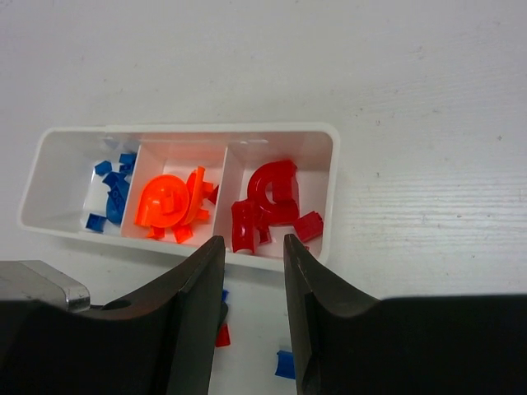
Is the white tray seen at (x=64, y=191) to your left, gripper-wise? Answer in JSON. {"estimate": true}
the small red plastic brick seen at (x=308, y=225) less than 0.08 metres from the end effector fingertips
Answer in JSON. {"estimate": false}
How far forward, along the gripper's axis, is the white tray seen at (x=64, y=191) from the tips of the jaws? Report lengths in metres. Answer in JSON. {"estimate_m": 0.136}
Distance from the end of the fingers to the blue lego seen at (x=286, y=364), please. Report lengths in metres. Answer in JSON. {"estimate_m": 0.139}
